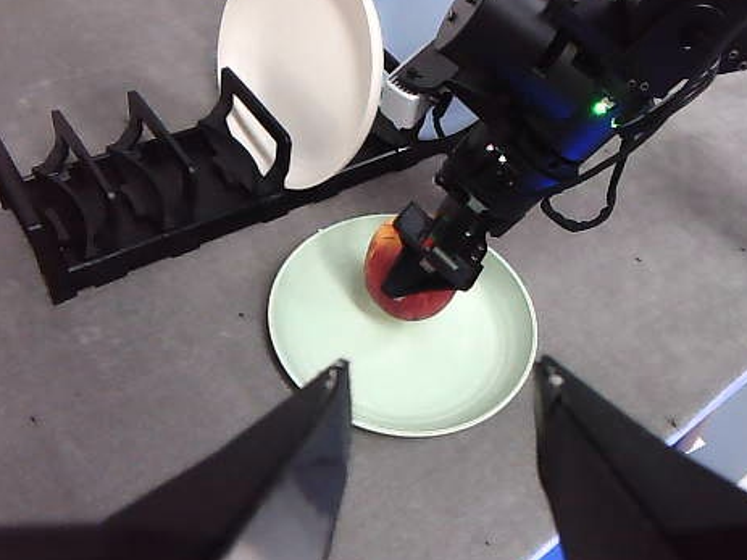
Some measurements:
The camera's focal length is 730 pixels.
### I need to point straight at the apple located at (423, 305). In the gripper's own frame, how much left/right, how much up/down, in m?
It's 0.015 meters left and 0.155 meters down.

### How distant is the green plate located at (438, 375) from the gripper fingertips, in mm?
roughly 409 millimeters

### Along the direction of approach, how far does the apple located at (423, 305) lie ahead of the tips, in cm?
Still 35.0 centimeters.

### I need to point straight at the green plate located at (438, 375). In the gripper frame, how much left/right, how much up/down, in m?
Shift 0.005 meters left and 0.211 meters down.

